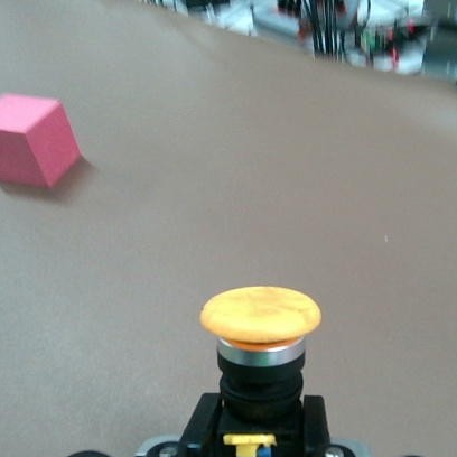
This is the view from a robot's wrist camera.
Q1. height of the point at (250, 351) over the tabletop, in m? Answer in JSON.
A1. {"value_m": 0.146}

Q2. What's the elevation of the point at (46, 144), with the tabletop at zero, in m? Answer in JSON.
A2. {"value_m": 0.038}

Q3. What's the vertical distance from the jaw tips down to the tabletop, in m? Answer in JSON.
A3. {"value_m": 0.093}

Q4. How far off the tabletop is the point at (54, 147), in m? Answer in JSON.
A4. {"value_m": 0.030}

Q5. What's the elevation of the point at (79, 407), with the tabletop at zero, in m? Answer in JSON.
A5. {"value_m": 0.000}

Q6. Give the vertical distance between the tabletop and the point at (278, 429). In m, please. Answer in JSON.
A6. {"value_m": 0.124}

